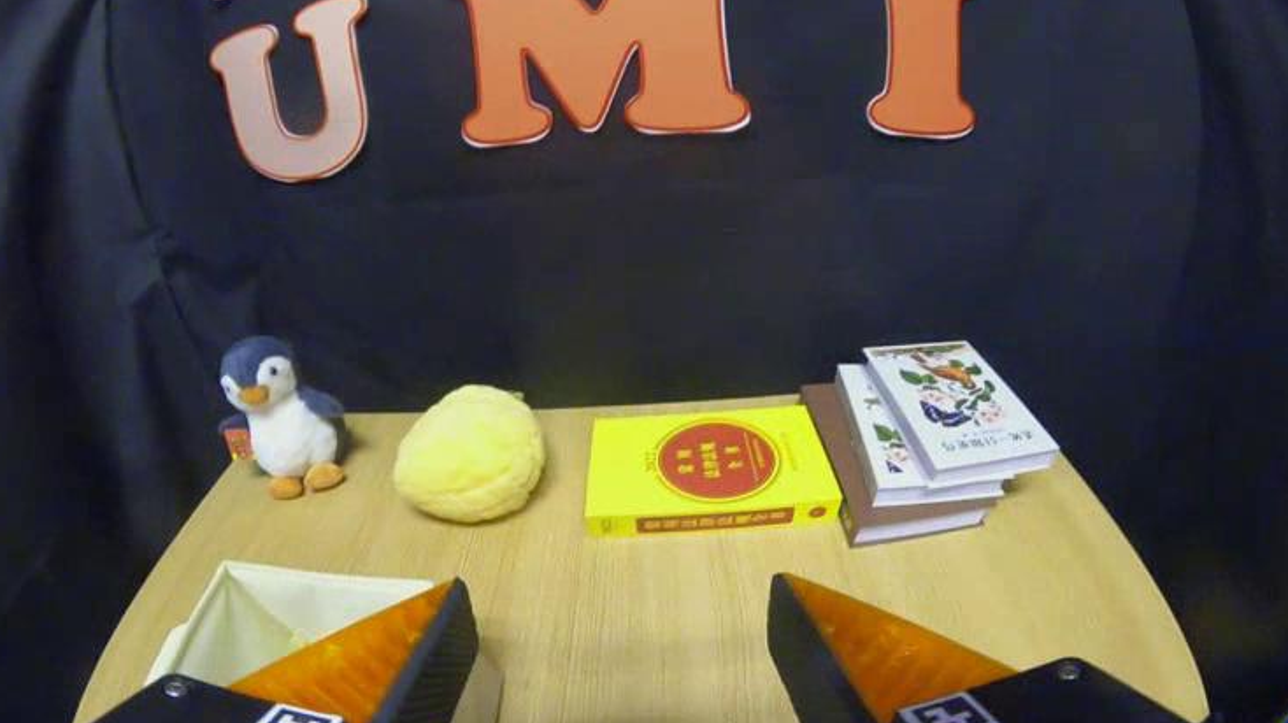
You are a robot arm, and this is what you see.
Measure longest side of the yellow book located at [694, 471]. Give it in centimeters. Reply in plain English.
Best guess, 27.0cm.
